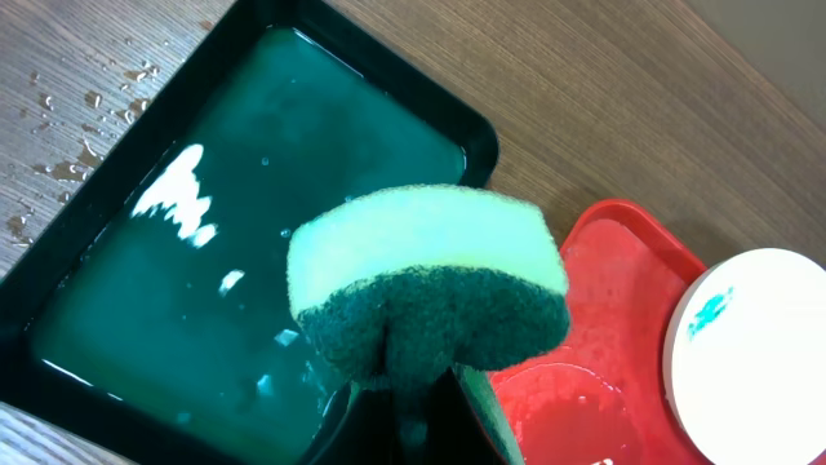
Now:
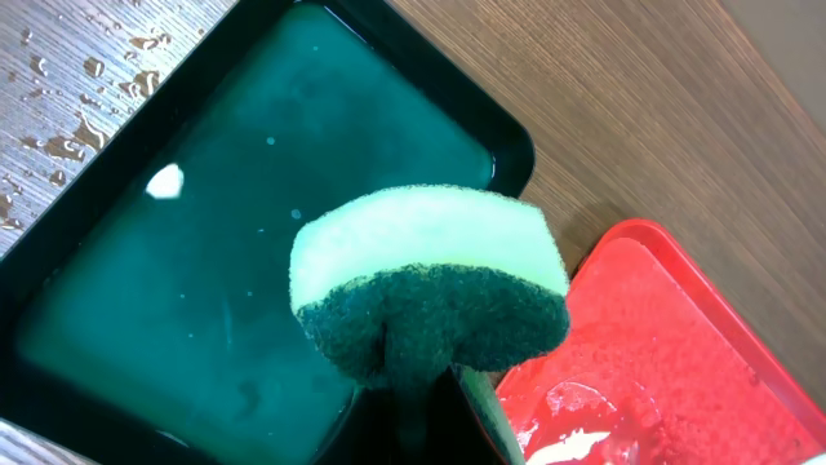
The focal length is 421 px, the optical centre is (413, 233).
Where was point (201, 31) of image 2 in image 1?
[184, 59]
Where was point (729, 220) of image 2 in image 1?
[710, 196]
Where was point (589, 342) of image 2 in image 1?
[577, 323]
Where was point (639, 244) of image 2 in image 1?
[619, 224]
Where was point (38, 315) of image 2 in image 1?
[50, 322]
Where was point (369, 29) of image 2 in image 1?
[337, 44]
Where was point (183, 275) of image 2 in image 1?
[180, 279]
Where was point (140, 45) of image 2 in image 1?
[133, 77]
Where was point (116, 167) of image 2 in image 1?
[113, 183]
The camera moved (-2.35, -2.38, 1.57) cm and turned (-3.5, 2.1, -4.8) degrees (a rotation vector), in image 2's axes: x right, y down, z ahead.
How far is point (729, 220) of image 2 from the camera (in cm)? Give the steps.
Match in image 1: (710, 196)
Lens distortion: small
Without the rotation = (710, 196) rotated by (3.5, -2.1, 4.8) degrees = (692, 195)
Shift in x = 692 - 729 = -37 px
Pixels from centre = 692 - 413 = 279 px
Depth = (focal length * move right - pixels from centre * move ahead) / shift = (421 * (-2.35) - 279 * 1.57) / (-37) = (-989.35 - 438.03) / (-37) = -1427.38 / (-37) = 38.6 cm
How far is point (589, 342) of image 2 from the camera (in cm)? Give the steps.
Match in image 1: (577, 323)
Lens distortion: small
Without the rotation = (577, 323) rotated by (3.5, -2.1, 4.8) degrees = (551, 308)
Shift in x = 551 - 589 = -38 px
Pixels from centre = 551 - 413 = 138 px
Depth = (focal length * move right - pixels from centre * move ahead) / shift = (421 * (-2.35) - 138 * 1.57) / (-38) = (-989.35 - 216.66) / (-38) = -1206.01 / (-38) = 31.7 cm
